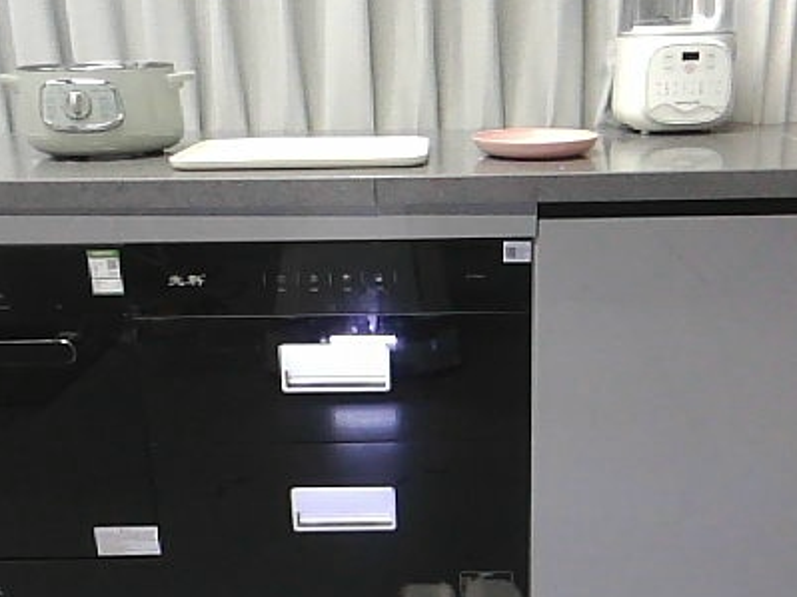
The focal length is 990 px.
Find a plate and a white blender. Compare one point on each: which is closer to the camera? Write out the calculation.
Plate: at (508, 142), depth ~ 146.0 cm
White blender: at (676, 42), depth ~ 168.7 cm
Compare the depths: 146.0 < 168.7
Closer: plate
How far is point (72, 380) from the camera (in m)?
1.470
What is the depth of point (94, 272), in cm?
141.3
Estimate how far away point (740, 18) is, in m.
1.846
